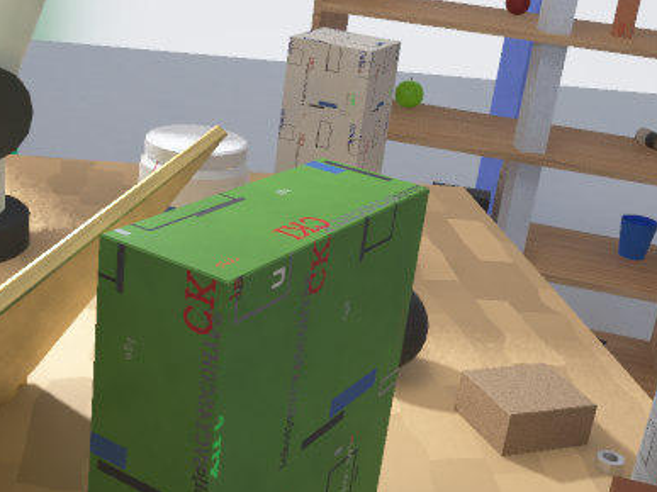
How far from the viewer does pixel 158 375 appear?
0.375 meters

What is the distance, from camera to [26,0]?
2.511ft

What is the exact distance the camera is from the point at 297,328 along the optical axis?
403 mm

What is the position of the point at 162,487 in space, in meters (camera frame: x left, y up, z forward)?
(0.066, -0.096, 0.389)

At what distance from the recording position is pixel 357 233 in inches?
16.76

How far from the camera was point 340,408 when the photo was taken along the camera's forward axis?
466mm

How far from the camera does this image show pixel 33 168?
3.451 ft

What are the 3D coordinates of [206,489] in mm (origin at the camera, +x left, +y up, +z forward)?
(47, -93, 377)

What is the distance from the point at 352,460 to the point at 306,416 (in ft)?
0.246

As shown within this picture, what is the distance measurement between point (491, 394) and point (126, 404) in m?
0.320

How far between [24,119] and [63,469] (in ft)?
1.101

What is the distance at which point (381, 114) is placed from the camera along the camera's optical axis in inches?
32.51

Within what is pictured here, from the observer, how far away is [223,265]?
35.9 centimetres

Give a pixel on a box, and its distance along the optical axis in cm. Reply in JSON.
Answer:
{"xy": [525, 408], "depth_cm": 63.6}
